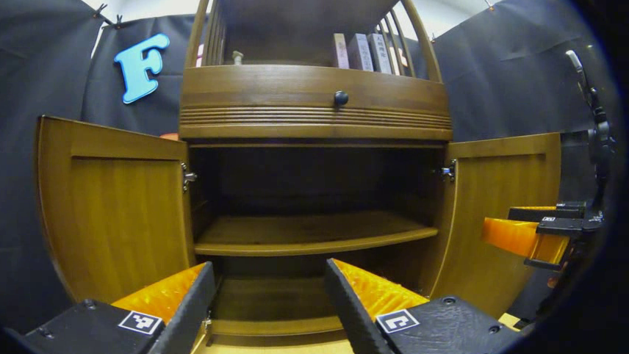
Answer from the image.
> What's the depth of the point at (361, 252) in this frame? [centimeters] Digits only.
79.3
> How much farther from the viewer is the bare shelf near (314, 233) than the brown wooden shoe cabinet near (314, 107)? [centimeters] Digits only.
11.6
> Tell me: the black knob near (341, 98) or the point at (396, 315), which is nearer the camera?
point at (396, 315)
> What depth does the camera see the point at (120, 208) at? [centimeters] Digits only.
18.1
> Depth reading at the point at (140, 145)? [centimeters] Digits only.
21.5
